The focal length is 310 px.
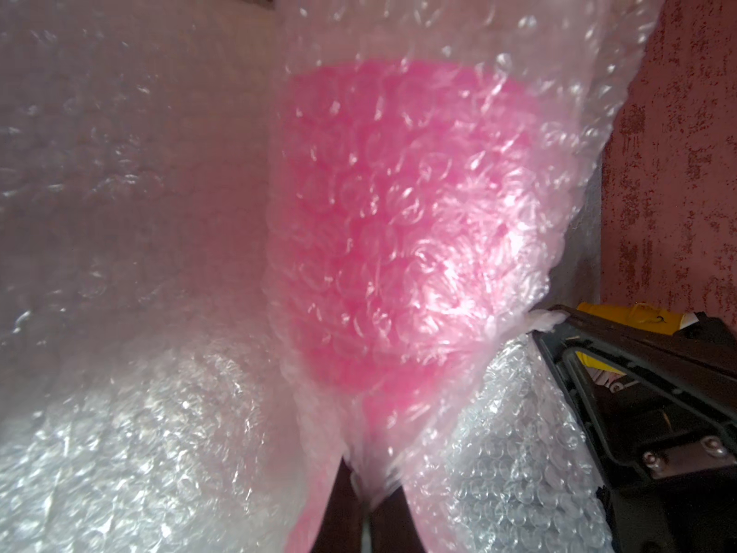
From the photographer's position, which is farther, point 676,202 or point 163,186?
point 676,202

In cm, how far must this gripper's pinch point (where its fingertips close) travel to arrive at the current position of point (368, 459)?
1.5

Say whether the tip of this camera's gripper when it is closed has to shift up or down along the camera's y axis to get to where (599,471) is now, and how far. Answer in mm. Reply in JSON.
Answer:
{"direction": "down", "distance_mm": 31}

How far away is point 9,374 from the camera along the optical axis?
0.095m

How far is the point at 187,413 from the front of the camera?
0.128 m

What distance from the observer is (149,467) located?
0.395 feet

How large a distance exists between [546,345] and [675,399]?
4.5 centimetres

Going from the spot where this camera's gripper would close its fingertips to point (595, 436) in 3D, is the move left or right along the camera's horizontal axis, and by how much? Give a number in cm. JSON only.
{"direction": "right", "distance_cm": 10.3}

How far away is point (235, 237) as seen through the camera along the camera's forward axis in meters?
0.134

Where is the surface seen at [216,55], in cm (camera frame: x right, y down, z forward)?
(-6.2, -8.4, 12.5)

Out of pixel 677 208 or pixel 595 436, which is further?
pixel 677 208

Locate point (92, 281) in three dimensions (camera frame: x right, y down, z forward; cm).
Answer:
(-9.5, 0.2, 10.6)

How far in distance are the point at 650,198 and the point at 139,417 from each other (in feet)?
2.287

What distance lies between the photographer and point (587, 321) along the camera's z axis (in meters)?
0.130

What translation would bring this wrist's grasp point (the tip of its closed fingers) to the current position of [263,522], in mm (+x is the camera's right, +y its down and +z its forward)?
(-51, 63, 56)

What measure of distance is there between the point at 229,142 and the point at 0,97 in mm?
64

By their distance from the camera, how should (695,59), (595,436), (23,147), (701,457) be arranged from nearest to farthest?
(23,147)
(701,457)
(595,436)
(695,59)

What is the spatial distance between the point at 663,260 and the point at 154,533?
699 millimetres

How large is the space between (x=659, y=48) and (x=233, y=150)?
662 mm

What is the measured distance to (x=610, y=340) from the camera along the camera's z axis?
4.94 inches

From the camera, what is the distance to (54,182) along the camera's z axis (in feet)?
0.321

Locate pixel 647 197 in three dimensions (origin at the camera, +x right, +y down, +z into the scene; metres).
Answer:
(0.459, -0.122, 0.513)

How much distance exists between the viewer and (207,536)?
0.137 meters

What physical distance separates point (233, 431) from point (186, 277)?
0.068 m

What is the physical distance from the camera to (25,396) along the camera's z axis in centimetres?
9.7

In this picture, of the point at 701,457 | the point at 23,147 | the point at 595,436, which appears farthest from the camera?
the point at 595,436
